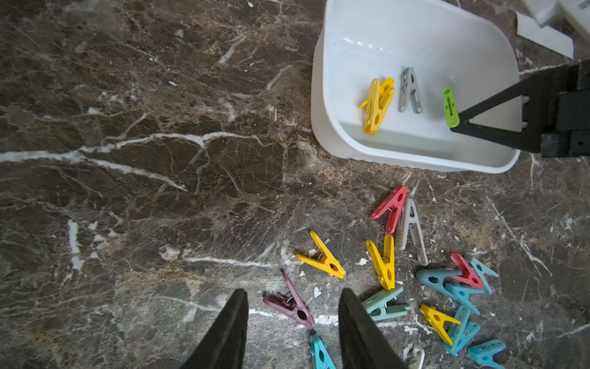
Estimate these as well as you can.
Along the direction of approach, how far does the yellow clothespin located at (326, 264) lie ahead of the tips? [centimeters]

9.3 centimeters

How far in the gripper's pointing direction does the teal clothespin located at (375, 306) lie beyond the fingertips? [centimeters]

8.0 centimeters

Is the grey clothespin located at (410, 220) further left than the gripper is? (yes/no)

no

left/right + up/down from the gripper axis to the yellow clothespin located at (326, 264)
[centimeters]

right by 3.6 centimeters; down by 7.7 centimeters

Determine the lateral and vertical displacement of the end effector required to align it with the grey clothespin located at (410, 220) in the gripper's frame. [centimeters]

right by 14.0 centimeters; down by 5.8 centimeters

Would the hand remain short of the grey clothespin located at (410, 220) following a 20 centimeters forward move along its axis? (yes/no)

no

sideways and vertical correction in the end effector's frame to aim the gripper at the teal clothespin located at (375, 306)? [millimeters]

right by 90 millimeters; down by 122 millimeters

